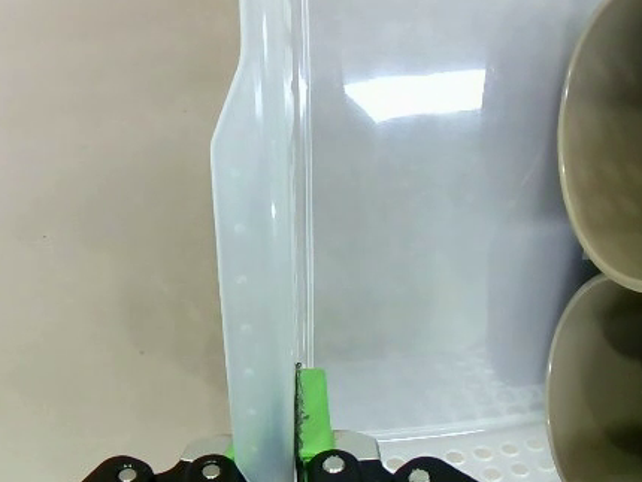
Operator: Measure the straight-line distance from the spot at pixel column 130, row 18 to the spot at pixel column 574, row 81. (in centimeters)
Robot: Roughly 13.5 cm.
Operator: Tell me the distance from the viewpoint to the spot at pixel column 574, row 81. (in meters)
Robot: Roughly 0.152 m.
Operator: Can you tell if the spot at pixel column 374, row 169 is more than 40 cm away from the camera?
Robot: No.
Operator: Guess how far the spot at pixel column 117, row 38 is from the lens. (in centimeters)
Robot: Roughly 14.3 cm.
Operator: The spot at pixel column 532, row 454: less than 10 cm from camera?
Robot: No.
